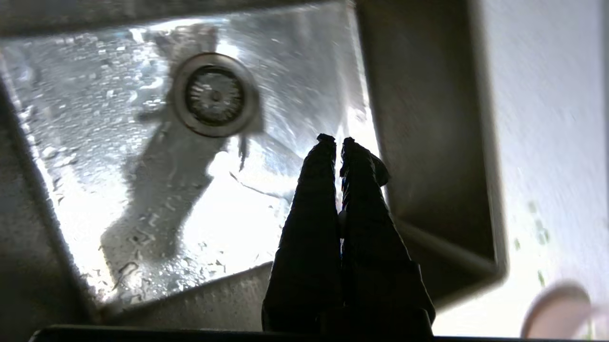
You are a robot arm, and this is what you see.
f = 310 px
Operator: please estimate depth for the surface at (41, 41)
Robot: 36.8 cm
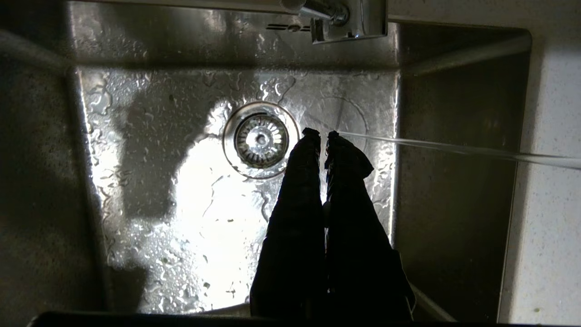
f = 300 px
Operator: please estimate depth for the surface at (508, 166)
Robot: 32.9 cm
